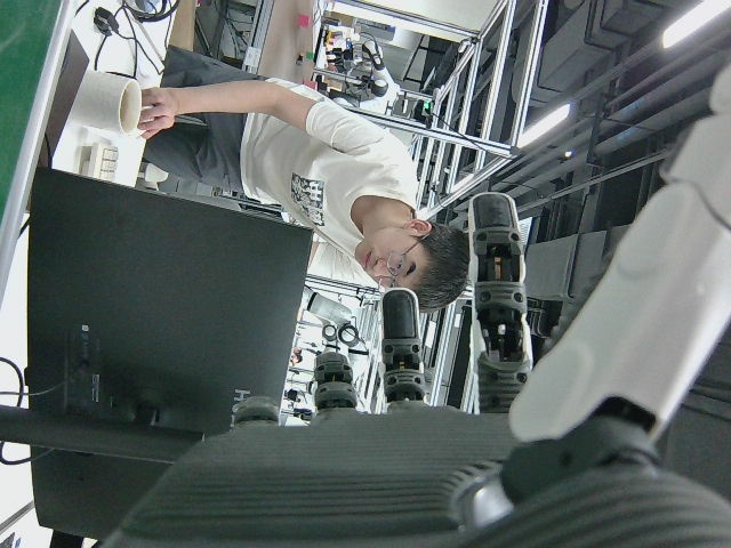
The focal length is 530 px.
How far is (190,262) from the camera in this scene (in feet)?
1.98

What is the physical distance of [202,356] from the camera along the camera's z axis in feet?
2.11

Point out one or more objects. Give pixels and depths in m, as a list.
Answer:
- black monitor [161,343]: 0.638 m

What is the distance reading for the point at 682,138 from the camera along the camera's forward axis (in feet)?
0.30

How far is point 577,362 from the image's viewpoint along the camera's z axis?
85 mm

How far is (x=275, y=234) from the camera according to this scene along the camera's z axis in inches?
23.67

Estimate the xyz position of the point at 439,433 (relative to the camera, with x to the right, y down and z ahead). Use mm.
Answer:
(15, 33, 113)

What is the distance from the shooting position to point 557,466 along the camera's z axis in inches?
3.11

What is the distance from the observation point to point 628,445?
7.3 centimetres

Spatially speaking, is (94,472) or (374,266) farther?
(374,266)

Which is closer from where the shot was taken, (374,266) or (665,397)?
(665,397)

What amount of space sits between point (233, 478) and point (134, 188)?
56.0 cm

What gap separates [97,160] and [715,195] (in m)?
0.96

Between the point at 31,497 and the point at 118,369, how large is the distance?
1.693 ft

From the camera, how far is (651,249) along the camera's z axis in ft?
0.27

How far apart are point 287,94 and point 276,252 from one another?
33.47 inches

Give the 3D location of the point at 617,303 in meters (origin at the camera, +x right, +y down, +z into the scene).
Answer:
(0.039, 0.004, 0.083)

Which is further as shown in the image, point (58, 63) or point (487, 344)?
point (58, 63)
